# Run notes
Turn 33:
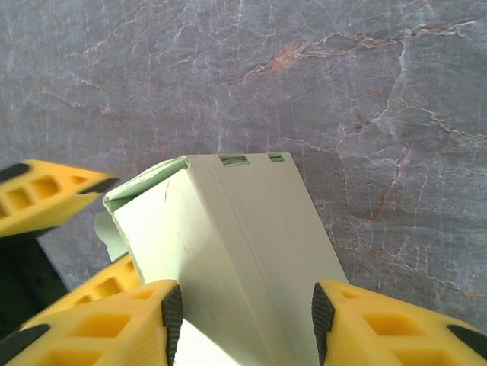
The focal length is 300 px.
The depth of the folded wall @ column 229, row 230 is 3.5 inches.
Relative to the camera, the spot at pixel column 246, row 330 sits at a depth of 3.3 inches.
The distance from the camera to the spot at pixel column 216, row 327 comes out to 3.4 inches.
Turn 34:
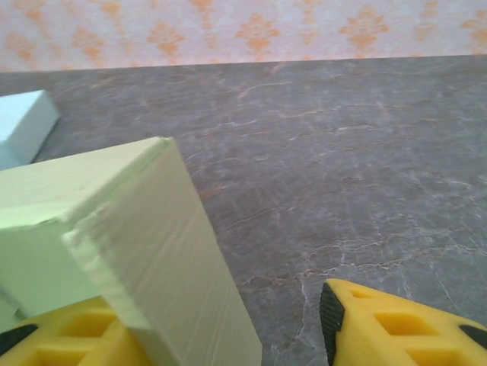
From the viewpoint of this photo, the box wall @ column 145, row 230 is 2.8 inches away.
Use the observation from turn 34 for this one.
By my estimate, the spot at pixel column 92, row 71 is 19.6 inches from the camera.
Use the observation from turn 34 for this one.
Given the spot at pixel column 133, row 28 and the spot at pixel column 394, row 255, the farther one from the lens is the spot at pixel column 133, row 28.
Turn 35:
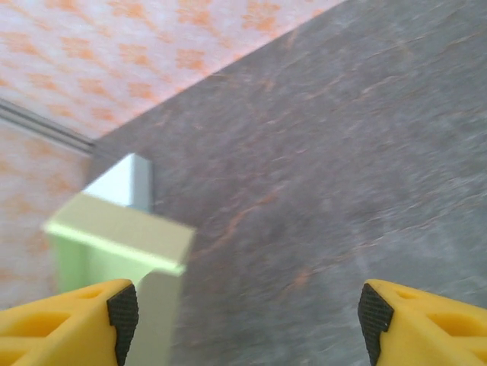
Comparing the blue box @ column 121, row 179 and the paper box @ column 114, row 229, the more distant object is the blue box.
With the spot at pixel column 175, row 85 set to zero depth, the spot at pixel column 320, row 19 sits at -6.3 inches.
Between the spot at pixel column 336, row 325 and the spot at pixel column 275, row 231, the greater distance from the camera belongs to the spot at pixel column 275, row 231.
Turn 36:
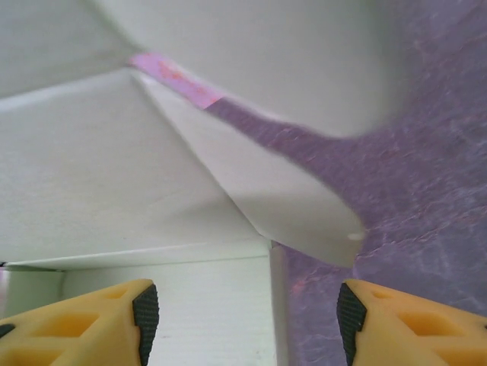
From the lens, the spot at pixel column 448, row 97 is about 10.0 inches away.
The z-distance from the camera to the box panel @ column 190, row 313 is 6.5 inches.
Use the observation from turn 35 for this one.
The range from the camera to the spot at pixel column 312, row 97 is 14.4 inches.
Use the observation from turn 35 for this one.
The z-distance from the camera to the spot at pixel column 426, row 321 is 2.5 inches.
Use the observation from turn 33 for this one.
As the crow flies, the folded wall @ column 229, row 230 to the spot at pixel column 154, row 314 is 1.2 inches.
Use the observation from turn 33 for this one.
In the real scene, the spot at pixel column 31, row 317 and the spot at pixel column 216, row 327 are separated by 5.2 inches, point to point.
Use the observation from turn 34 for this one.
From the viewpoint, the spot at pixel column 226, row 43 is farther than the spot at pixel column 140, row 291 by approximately 14.6 inches.
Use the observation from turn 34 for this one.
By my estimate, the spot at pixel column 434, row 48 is 15.1 inches from the camera.
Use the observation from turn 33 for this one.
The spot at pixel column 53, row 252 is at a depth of 12.2 inches.
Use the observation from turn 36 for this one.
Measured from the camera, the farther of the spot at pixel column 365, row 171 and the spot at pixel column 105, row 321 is the spot at pixel column 365, row 171.
